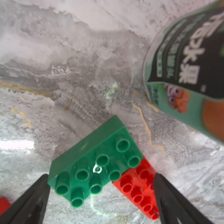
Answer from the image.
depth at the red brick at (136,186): 5 in.
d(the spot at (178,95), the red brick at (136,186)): 4 in.
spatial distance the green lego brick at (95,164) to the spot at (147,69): 3 in.
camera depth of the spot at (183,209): 3 in.
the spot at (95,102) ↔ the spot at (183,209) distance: 3 in.
